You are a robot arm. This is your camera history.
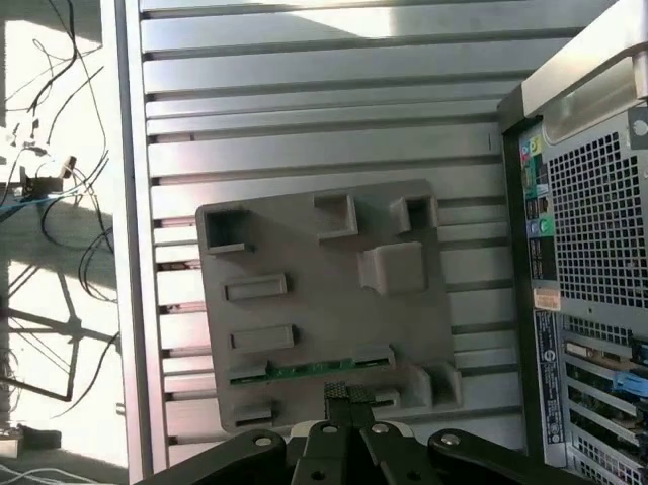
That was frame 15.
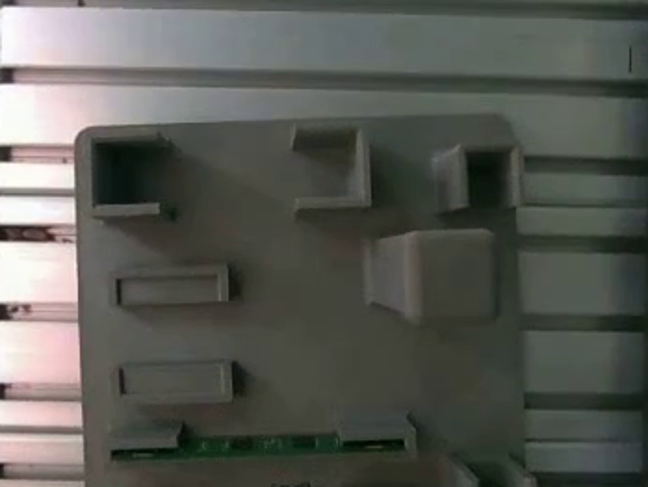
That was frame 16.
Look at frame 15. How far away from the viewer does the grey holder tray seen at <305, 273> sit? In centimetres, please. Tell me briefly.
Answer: 36.1 cm from the camera.
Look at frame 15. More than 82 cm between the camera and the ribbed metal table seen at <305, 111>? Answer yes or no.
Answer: no
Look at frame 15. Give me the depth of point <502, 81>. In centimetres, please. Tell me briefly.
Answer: The camera is 38.0 cm from point <502, 81>.
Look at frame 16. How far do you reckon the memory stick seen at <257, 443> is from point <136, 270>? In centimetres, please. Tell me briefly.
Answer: Around 10.1 cm.
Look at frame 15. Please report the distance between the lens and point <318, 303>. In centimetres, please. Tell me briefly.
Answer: Maybe 36.1 cm.
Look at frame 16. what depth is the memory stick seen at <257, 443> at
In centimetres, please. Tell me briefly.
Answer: Close to 35.3 cm.
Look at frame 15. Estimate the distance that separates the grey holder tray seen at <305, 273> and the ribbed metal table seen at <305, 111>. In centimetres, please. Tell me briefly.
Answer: Around 15.1 cm, point to point.
